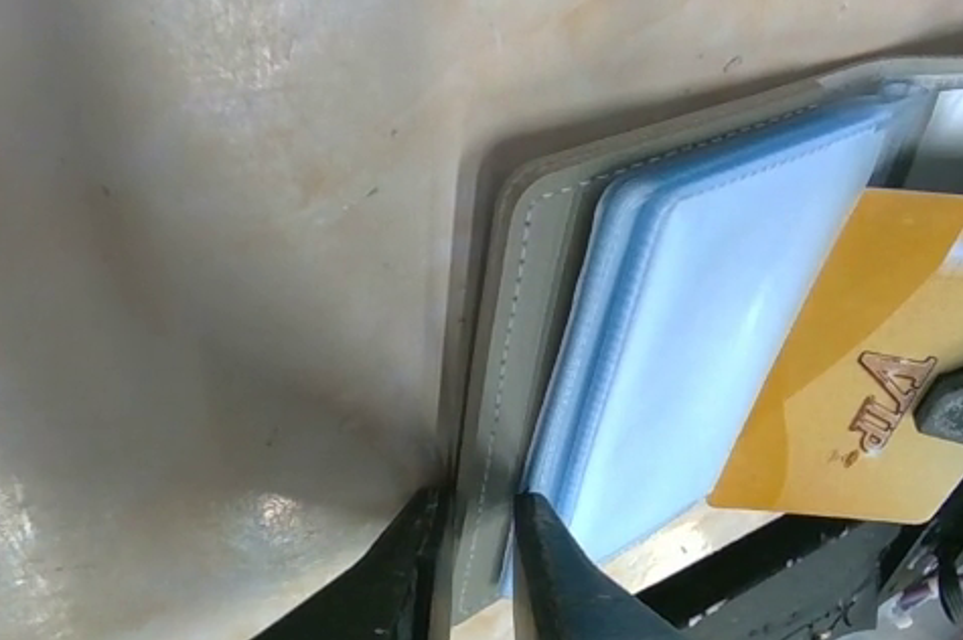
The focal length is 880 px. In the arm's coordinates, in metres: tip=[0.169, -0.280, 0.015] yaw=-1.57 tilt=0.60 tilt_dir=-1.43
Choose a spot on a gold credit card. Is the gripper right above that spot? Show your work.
Gold credit card: at (921, 371)
Where the gripper would land: (474, 514)
Gap right in the image ≈ 0.092 m
Gap up in the image ≈ 0.002 m
Image right, in the arm's axes = (cos(yaw), sin(yaw)) = (cos(-1.57), sin(-1.57)) = (0.001, -1.000)
Image up, in the arm's axes = (-sin(yaw), cos(yaw)) = (1.000, 0.001)
Move = gap right × image right + gap up × image up = 0.092 × (0.001, -1.000) + 0.002 × (1.000, 0.001) = (0.002, -0.092) m
New position = tip + move = (0.169, -0.280) + (0.002, -0.092) = (0.171, -0.372) m
Length of the move = √(0.002² + (-0.092)²) = 0.092 m
Lined up (within 0.02 m)? 0.092 ≥ 0.02, so no
